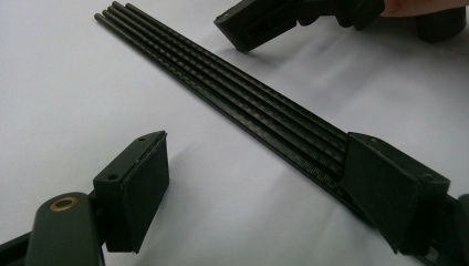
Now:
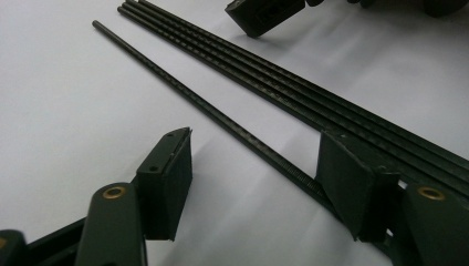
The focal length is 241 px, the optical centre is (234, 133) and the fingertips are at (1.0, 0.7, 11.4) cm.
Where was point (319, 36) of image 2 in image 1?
[310, 54]
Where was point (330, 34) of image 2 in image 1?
[322, 54]
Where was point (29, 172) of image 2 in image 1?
out of view
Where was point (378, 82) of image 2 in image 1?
[368, 108]
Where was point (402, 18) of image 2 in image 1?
[395, 41]
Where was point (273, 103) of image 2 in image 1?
[257, 125]
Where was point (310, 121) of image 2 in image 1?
[294, 147]
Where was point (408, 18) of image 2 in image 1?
[402, 41]
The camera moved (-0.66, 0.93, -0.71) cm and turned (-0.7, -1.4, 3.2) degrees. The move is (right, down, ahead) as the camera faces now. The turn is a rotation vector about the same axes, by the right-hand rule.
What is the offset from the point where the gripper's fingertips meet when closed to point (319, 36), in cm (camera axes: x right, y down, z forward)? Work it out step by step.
In image 1: (310, 54)
Lens distortion: small
With the camera's turn undone = (310, 54) rotated by (0.7, 1.4, -3.2) degrees = (312, 46)
Shift in y = 46 − 36 = 10 px
Pixels from centre = 46 − 133 = -87 px
Depth = (focal length × move down − pixels from centre × move ahead) / shift = (241 × 0.93 − (-87) × (-0.71)) / 10 = (224.13 − 61.77) / 10 = 162.36 / 10 = 16.2 cm
Right of the camera = (x − centre x) × depth / focal length = (319 − 234) × 16.2 / 241 = 5.7 cm
Down from the camera = (y − centre y) × depth / focal length = (36 − 133) × 16.2 / 241 = -6.5 cm
From the fingertips = (right, down, depth) − fingertips = (5.7, -6.5, 16.2) − (1.0, 0.7, 11.4) = (4.7, -7.2, 4.8) cm
Between the fingers? no
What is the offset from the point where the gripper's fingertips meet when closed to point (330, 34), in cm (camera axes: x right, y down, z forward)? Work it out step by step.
In image 1: (322, 54)
Lens distortion: small
With the camera's turn undone = (322, 54) rotated by (0.7, 1.4, -3.2) degrees = (324, 45)
Shift in y = 45 − 34 = 11 px
Pixels from centre = 45 − 133 = -88 px
Depth = (focal length × move down − pixels from centre × move ahead) / shift = (241 × 0.93 − (-88) × (-0.71)) / 11 = (224.13 − 62.48) / 11 = 161.65 / 11 = 14.7 cm
Right of the camera = (x − centre x) × depth / focal length = (330 − 234) × 14.7 / 241 = 5.9 cm
Down from the camera = (y − centre y) × depth / focal length = (34 − 133) × 14.7 / 241 = -6.0 cm
From the fingertips = (right, down, depth) − fingertips = (5.9, -6.0, 14.7) − (1.0, 0.7, 11.4) = (4.9, -6.7, 3.3) cm
Between the fingers? no
